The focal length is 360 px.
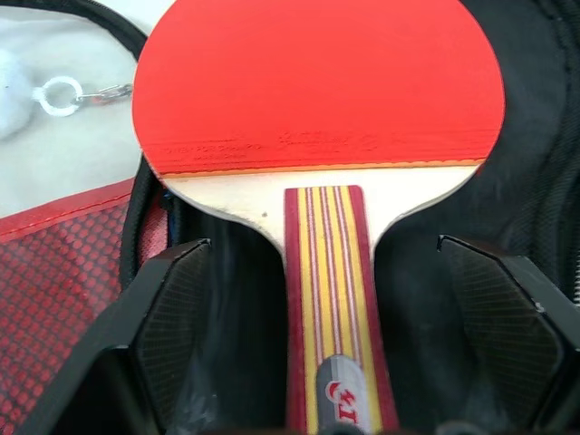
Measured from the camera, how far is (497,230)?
0.129 m

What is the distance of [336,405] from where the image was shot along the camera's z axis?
0.247 feet

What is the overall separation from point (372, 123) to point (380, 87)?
0.014 meters

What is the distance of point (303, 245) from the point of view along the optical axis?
0.101 metres

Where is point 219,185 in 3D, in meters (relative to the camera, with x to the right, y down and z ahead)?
(-0.022, -0.011, 0.119)

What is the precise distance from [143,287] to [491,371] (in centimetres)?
7.7

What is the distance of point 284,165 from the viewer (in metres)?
0.119

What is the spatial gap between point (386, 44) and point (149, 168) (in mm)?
103

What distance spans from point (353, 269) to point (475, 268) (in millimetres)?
30

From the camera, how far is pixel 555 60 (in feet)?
0.517

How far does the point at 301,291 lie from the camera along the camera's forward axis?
97 millimetres

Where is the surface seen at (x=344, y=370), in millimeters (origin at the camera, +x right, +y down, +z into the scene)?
(13, 34, 81)

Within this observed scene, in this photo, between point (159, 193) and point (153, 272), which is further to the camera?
point (159, 193)

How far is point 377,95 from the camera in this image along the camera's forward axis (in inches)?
5.02

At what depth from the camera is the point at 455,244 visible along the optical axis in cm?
9.7

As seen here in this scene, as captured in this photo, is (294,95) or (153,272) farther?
(294,95)

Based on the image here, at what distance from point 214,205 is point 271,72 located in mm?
52

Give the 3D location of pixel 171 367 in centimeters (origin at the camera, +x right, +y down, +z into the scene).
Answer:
(-2.3, 3.0, 7.2)

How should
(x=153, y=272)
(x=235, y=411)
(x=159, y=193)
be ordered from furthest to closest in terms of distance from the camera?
(x=159, y=193) → (x=235, y=411) → (x=153, y=272)

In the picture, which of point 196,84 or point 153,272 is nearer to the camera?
point 153,272

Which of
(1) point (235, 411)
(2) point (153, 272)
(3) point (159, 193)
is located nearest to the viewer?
(2) point (153, 272)

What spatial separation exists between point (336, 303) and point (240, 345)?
0.039 m

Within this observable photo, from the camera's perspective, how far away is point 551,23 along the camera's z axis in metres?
0.169
